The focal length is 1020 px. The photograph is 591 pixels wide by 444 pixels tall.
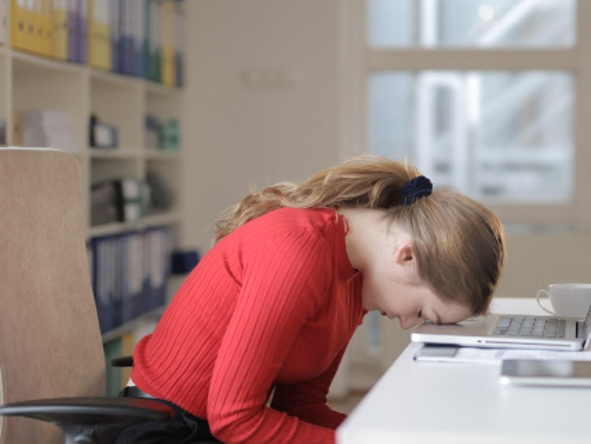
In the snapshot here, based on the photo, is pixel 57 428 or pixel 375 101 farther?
pixel 375 101

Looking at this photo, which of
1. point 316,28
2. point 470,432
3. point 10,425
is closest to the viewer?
point 470,432

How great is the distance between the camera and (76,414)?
120 centimetres

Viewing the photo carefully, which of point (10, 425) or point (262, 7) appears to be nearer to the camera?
point (10, 425)

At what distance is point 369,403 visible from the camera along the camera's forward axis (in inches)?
40.0

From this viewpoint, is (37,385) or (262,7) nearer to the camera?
(37,385)

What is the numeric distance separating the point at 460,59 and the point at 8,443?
3312mm

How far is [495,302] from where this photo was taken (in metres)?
1.98

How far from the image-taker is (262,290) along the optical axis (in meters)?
1.24

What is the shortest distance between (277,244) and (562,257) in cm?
303

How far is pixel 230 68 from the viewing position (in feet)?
14.1

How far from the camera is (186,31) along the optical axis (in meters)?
4.30

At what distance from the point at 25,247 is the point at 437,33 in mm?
3241

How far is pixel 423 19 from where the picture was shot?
435 cm

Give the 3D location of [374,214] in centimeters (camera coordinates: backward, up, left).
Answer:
(-150, 1, -12)

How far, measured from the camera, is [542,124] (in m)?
4.30

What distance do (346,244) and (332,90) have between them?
9.18 feet

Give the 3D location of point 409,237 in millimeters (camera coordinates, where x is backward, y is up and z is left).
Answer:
(-1445, -22, -162)

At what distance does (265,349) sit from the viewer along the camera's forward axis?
1.23 meters

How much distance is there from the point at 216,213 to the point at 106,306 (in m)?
1.03

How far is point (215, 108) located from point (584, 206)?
1605 mm

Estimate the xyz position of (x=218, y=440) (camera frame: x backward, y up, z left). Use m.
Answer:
(-1.39, -0.30, 0.10)

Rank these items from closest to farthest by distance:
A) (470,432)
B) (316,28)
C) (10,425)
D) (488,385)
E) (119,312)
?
(470,432) < (488,385) < (10,425) < (119,312) < (316,28)
